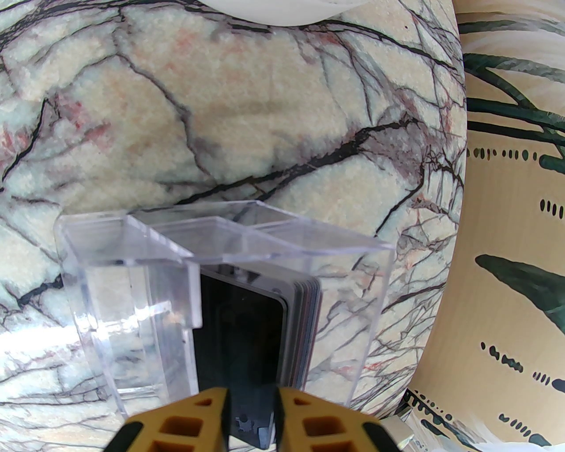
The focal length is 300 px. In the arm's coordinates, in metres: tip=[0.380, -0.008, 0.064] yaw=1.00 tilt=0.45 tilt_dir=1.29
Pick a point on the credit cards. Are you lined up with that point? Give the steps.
Credit cards: at (240, 336)
Where the gripper would land: (261, 375)
Gap right in the picture ≈ -0.005 m
Gap up in the picture ≈ 0.015 m
Picture right, in the arm's axes = (cos(yaw), sin(yaw)) = (cos(1.00), sin(1.00)) = (0.540, 0.841)
Picture up, in the arm's axes = (-sin(yaw), cos(yaw)) = (-0.841, 0.540)
Move = gap right × picture right + gap up × picture up = -0.005 × (0.540, 0.841) + 0.015 × (-0.841, 0.540) = (-0.015, 0.004) m
Target = tip + move = (0.380, -0.008) + (-0.015, 0.004) = (0.365, -0.004) m
Length of the move = √((-0.015)² + 0.004²) = 0.016 m
Lined up (within 0.02 m)? 0.016 < 0.02, so yes
